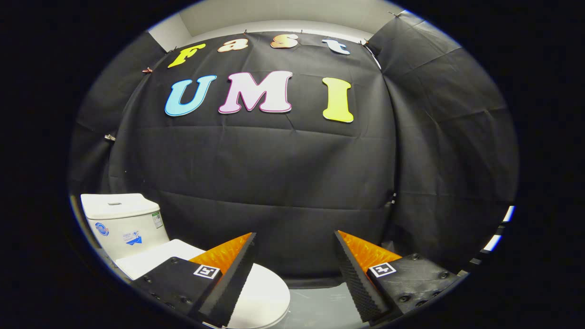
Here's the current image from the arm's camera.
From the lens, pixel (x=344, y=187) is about 0.67 m away.
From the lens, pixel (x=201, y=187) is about 0.62 m away.
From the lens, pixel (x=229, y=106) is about 0.67 m away.
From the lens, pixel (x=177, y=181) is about 0.61 m away.
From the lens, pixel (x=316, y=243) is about 0.64 m away.
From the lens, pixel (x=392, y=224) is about 0.64 m away.
